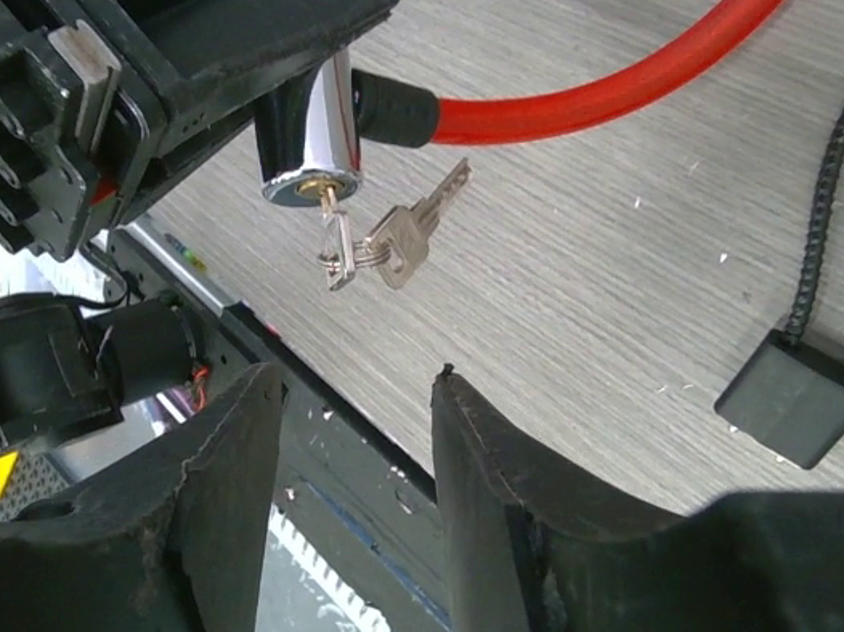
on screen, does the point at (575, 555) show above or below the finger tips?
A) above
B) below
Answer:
B) below
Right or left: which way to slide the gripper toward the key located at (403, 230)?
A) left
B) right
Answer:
B) right
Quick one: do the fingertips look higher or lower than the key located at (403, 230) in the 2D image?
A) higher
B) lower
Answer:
B) lower
